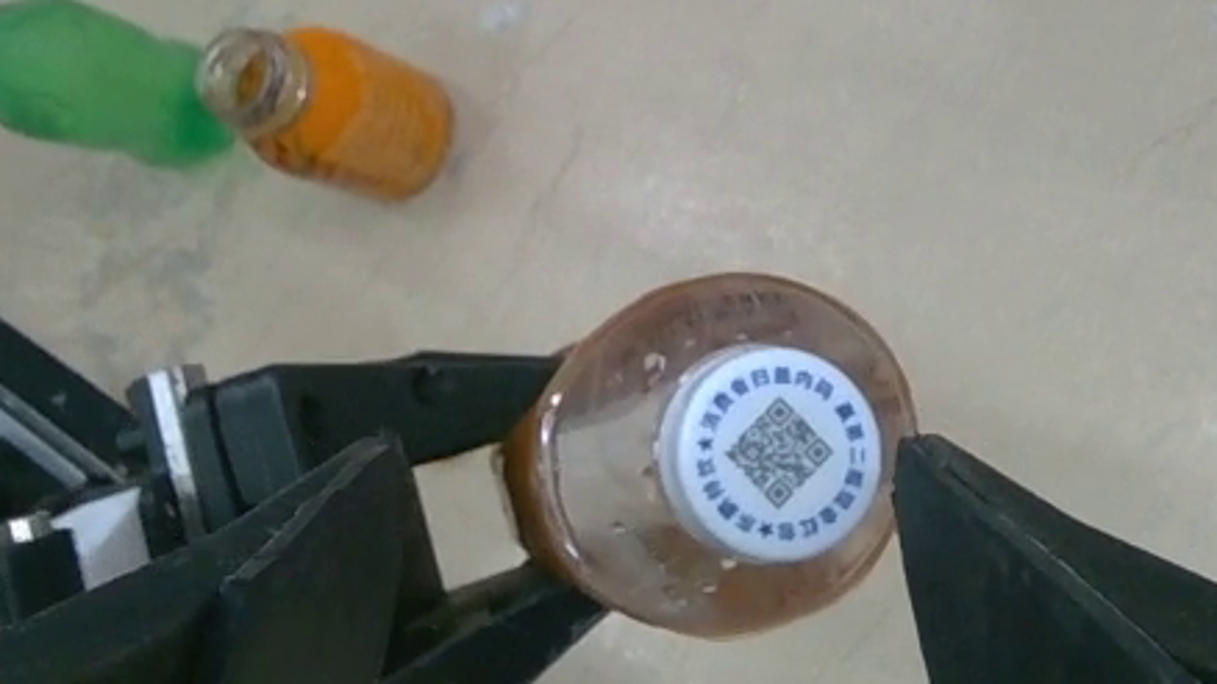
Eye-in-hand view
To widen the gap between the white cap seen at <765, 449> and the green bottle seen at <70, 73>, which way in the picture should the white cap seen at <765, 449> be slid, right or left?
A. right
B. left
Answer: A
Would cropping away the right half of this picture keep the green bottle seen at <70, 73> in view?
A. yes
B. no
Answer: A
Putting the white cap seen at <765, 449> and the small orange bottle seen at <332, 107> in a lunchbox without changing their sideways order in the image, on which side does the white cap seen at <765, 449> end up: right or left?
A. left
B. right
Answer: B
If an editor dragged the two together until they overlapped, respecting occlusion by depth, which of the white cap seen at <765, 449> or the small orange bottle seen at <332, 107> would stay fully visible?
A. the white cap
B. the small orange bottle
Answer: A
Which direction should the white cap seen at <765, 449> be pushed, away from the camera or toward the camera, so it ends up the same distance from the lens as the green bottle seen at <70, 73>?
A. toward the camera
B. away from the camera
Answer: B
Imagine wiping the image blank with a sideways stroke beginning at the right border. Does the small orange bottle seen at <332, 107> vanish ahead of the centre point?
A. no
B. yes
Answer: A
